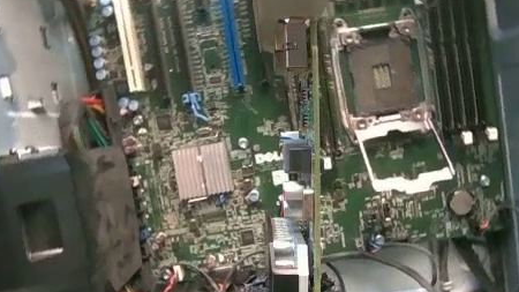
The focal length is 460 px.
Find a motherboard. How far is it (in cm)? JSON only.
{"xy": [210, 107], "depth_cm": 37.3}
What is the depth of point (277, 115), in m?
0.374
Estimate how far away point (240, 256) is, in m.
0.384
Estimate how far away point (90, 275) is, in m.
0.268
